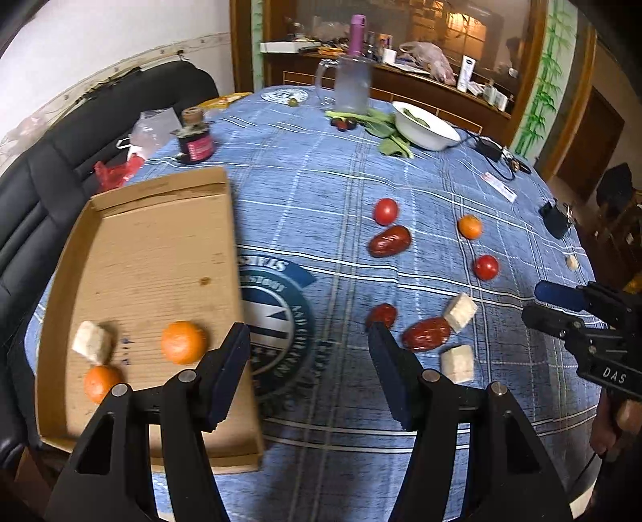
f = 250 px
Looking through the camera, pixel <481, 174> is about 39.1 cm away.
The range from the camera to pixel <377, 298> is 21.9 cm.
Seen from the camera, pixel <468, 211> lies further off than pixel <230, 247> by about 10.3 cm.
From where the picture was taken, pixel <297, 317> is about 20.7 cm away.
As the crow flies, pixel <321, 362> to pixel <334, 214> is 17.0 cm.
Between pixel <321, 362> and pixel <334, 214>, the greater distance from the camera belongs to pixel <334, 214>.
